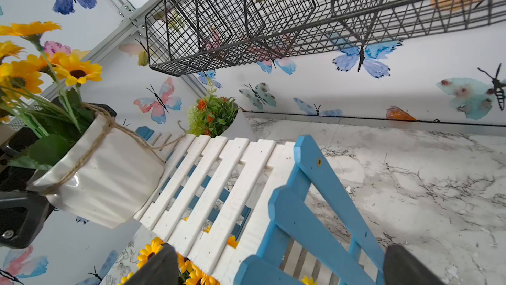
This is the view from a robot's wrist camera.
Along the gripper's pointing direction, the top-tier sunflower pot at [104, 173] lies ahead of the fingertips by 11.7 centimetres.
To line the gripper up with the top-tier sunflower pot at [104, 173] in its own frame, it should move 16.7 centimetres left and 4.8 centimetres down.
